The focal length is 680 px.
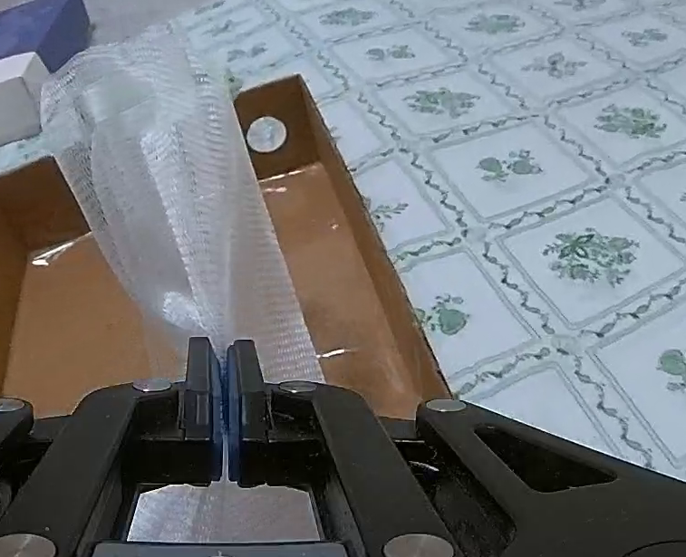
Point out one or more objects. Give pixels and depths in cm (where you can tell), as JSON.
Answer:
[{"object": "green-patterned sheet", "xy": [627, 157], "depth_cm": 39.8}, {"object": "white mesh bag", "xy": [170, 191]}]

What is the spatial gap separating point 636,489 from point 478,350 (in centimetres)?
23.6

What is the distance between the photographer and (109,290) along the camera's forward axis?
381 millimetres

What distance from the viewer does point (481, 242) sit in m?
0.362

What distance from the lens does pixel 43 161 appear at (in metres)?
0.383

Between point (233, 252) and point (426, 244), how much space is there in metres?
0.223

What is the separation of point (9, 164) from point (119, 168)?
17.32 inches

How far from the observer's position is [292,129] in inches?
16.44

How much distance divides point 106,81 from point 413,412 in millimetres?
193

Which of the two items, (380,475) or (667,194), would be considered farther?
(667,194)

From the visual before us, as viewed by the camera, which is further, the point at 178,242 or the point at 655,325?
the point at 655,325

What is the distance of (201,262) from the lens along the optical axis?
0.150 meters

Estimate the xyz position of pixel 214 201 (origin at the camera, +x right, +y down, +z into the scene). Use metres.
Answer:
(-0.030, -0.018, 0.154)

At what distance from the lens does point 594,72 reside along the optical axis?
0.473 m

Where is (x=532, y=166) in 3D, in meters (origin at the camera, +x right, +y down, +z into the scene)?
(0.118, -0.066, 0.403)

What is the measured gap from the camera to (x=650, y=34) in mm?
504

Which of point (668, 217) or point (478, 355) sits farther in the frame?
point (668, 217)

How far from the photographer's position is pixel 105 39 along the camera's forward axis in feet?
2.287
